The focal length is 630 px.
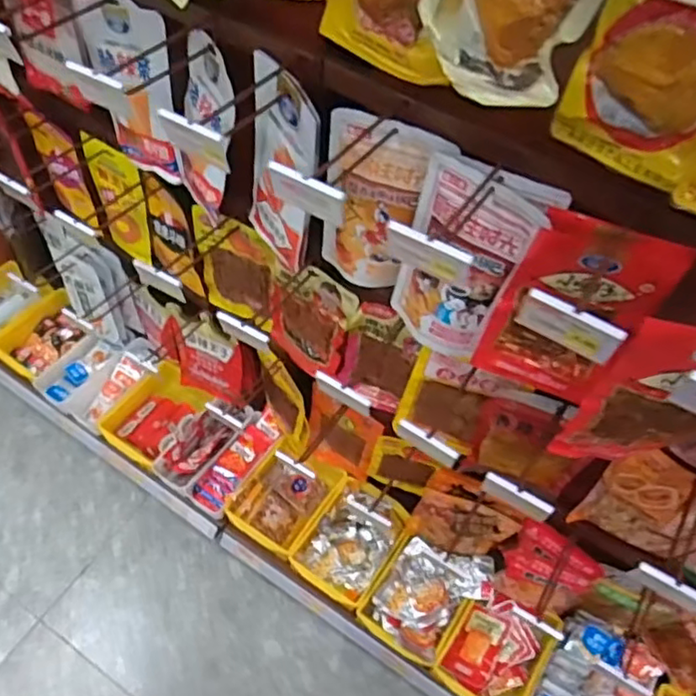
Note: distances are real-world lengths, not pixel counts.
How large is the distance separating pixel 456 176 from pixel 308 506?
0.92m

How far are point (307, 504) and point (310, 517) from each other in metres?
0.04

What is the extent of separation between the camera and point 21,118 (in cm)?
115.2

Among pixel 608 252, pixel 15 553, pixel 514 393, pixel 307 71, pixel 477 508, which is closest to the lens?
pixel 608 252

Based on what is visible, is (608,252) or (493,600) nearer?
(608,252)

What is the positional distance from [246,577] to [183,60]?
111.4cm

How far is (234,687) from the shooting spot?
4.345 ft

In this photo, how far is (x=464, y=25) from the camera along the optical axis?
622mm

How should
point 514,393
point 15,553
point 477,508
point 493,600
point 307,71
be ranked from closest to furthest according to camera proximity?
1. point 307,71
2. point 514,393
3. point 477,508
4. point 493,600
5. point 15,553

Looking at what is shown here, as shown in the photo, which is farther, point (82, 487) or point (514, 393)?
point (82, 487)

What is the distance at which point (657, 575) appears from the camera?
2.371 feet

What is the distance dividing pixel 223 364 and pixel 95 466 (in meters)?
0.53

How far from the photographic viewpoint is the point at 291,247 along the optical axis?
0.93 meters

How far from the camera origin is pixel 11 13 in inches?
36.18

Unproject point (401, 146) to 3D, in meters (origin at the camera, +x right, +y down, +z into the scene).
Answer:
(0.058, -0.230, 0.774)

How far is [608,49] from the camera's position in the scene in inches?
22.52

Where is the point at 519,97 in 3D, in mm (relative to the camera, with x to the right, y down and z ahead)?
(150, -220, 610)

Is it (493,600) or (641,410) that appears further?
(493,600)

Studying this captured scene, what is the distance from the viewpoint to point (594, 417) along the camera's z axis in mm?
749

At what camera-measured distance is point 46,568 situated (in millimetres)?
1423

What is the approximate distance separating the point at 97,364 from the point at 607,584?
1222mm

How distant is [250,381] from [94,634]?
688mm

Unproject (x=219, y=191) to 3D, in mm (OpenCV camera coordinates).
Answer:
(-192, -227, 944)
